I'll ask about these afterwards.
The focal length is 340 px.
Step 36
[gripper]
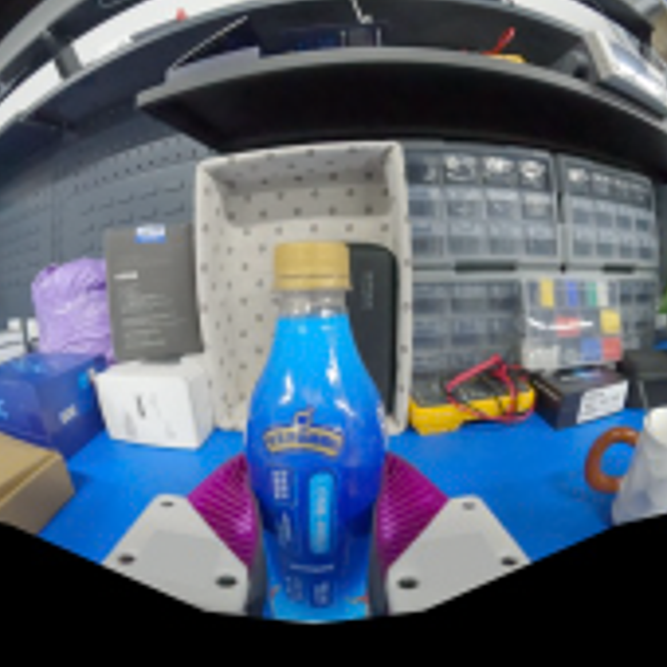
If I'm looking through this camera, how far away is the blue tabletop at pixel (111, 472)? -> Approximately 12.0 inches
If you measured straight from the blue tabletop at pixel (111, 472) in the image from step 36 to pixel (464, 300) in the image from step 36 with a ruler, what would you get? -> Approximately 20.0 inches
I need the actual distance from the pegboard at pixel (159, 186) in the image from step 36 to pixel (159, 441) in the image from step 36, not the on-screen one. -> Approximately 20.6 inches
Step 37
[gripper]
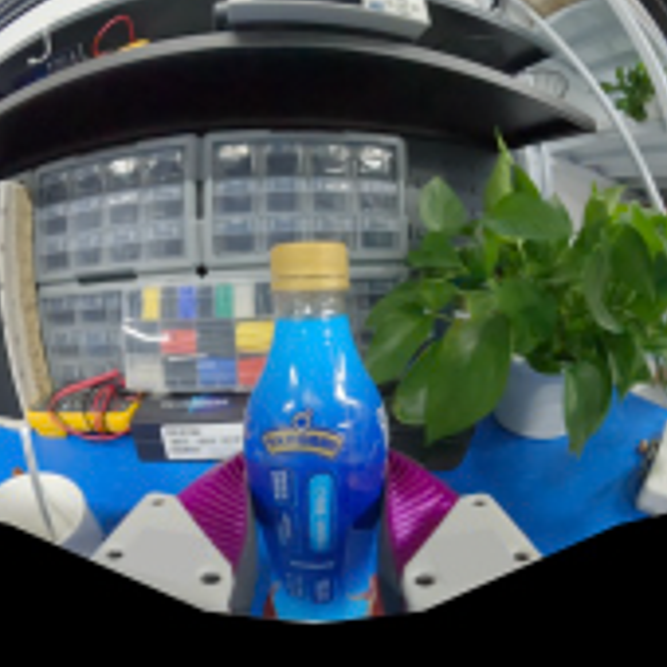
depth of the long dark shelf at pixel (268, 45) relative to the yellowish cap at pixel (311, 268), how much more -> Approximately 5.7 inches
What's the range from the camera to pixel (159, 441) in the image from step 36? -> Approximately 14.8 inches
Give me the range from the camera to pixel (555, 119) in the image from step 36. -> Approximately 14.6 inches
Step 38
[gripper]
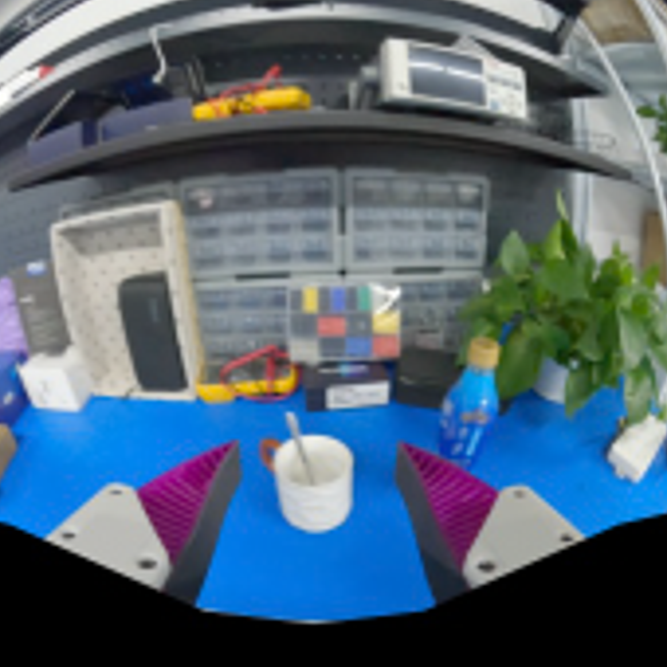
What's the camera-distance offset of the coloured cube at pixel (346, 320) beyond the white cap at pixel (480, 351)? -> Approximately 11.4 inches
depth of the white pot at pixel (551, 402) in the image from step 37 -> Approximately 12.6 inches
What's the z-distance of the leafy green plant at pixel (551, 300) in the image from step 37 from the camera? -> Approximately 8.6 inches
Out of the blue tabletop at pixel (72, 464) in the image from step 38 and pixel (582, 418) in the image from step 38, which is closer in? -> The blue tabletop at pixel (72, 464) in the image from step 38
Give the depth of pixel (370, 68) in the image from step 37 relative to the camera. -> Approximately 12.1 inches
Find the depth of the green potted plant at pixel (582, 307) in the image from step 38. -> Approximately 16.5 inches
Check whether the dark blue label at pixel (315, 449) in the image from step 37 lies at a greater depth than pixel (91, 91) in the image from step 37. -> No
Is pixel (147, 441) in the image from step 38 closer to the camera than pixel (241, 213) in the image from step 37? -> No
